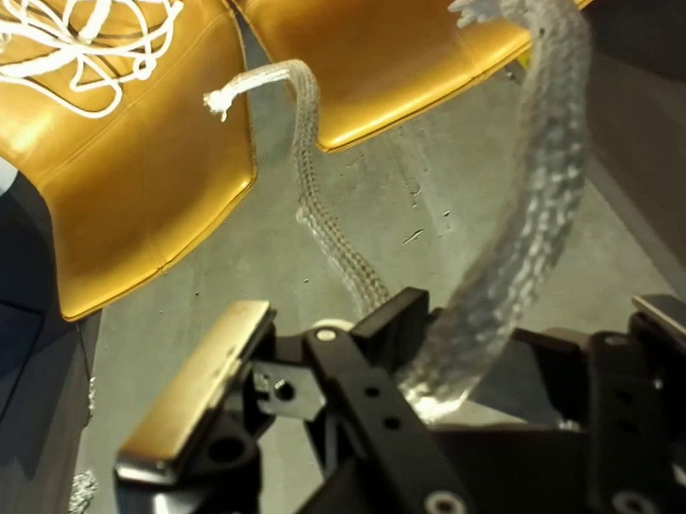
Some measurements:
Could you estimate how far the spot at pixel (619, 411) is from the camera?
The camera's distance to the spot at pixel (619, 411) comes out to 9.3 centimeters.
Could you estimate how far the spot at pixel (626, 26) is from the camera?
The camera's distance to the spot at pixel (626, 26) comes out to 130.8 centimeters.
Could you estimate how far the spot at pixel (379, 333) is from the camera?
The camera's distance to the spot at pixel (379, 333) comes out to 13.1 centimeters.
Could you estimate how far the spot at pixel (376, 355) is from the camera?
The camera's distance to the spot at pixel (376, 355) comes out to 13.0 centimeters.
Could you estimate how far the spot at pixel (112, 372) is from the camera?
The camera's distance to the spot at pixel (112, 372) comes out to 75.2 centimeters.
